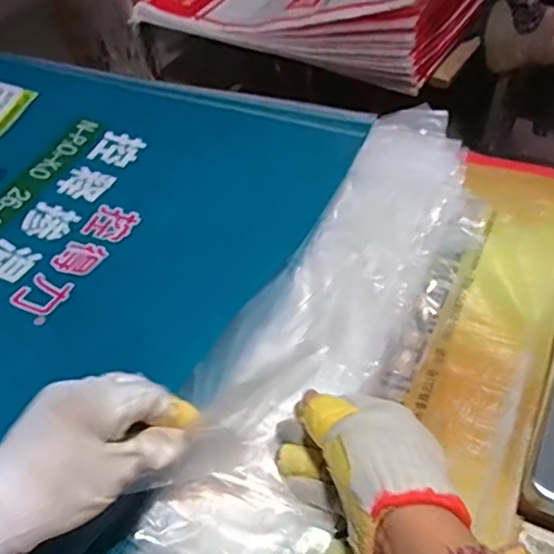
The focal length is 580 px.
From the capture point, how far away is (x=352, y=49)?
157.4 cm

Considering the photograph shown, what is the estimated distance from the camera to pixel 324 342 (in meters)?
0.44

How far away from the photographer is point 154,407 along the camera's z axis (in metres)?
0.32

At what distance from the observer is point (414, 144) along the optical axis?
0.57m

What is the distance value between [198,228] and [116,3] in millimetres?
1544

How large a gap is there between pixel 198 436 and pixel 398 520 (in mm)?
127

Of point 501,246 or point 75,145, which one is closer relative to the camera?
point 501,246

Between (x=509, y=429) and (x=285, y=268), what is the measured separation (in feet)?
0.72

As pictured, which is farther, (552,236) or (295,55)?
(295,55)

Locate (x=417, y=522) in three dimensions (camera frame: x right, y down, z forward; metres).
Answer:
(0.067, 0.117, 0.260)

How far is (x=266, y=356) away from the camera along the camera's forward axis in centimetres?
42.9

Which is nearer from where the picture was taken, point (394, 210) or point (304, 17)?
point (394, 210)

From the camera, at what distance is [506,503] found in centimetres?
36.0

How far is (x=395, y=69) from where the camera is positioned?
1.52 m

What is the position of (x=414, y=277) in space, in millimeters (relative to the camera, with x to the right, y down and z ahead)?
(117, 2, 486)

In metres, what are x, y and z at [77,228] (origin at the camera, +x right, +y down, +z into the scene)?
(-0.189, -0.043, 0.570)

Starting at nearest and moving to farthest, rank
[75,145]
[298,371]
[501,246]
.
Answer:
[298,371], [501,246], [75,145]

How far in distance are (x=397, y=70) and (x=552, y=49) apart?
0.36 metres

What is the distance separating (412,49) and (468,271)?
3.732 feet

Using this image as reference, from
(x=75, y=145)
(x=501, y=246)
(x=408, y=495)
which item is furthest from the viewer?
(x=75, y=145)

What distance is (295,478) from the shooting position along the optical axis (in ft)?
1.21

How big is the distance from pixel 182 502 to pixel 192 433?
6.5 centimetres

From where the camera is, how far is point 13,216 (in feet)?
1.94
